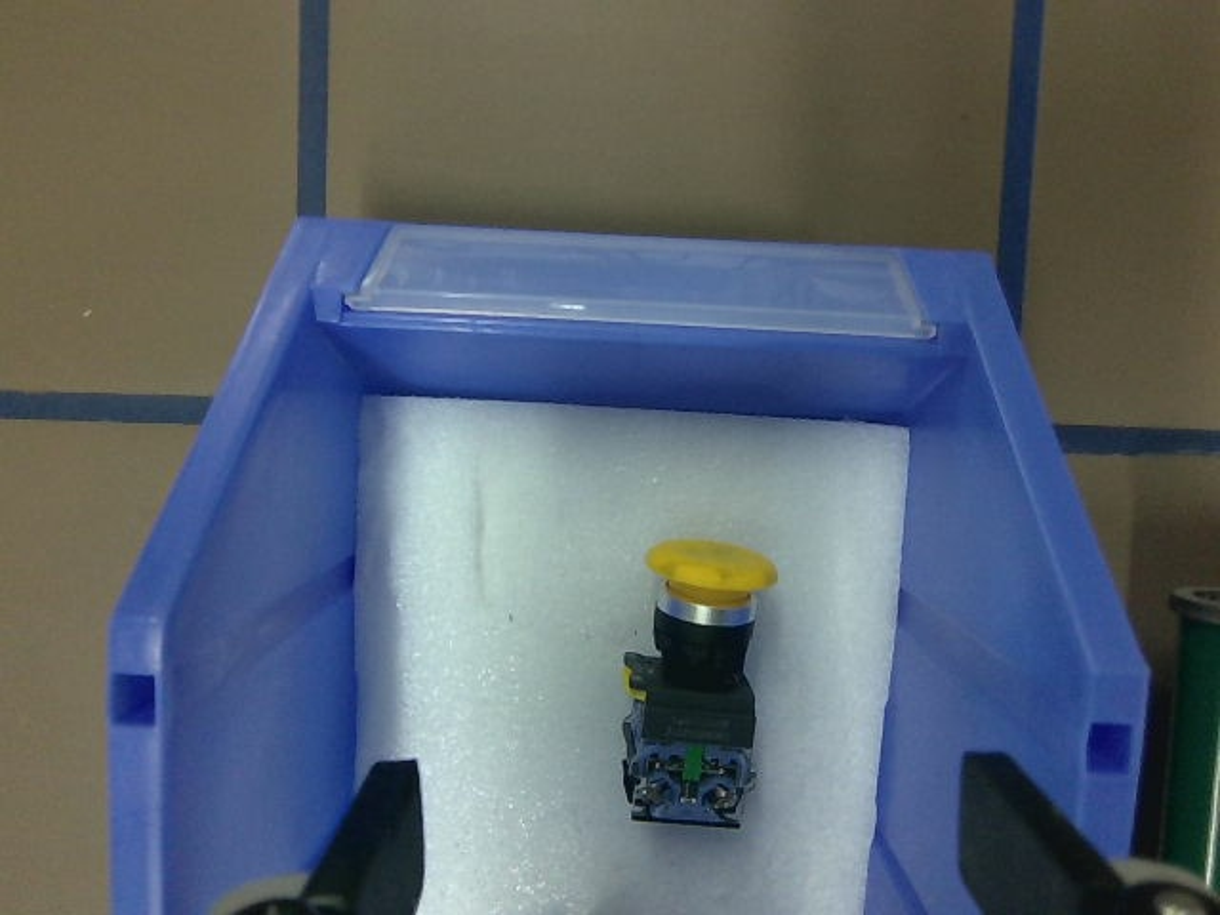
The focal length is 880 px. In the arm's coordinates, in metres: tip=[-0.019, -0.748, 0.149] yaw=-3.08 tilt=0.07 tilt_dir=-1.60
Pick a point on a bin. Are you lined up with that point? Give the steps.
Bin: pixel (1018, 662)
Spot straight below the gripper: (659, 646)
Error right in the image ~ 0.079 m
Error up in the image ~ 0.009 m
Image right, in the arm's axes = (cos(yaw), sin(yaw)) = (cos(-3.08), sin(-3.08)) = (-0.998, -0.062)
Image up, in the arm's axes = (-sin(yaw), cos(yaw)) = (0.062, -0.998)
Move = error right * image right + error up * image up = 0.079 * (-0.998, -0.062) + 0.009 * (0.062, -0.998) = (-0.078, -0.014) m
Goal = tip + move = (-0.019, -0.748) + (-0.078, -0.014) = (-0.097, -0.762) m
Distance to move = sqrt((-0.078)**2 + (-0.014)**2) = 0.079 m
Lined up (within 0.02 m)? 0.079 >= 0.02, so no
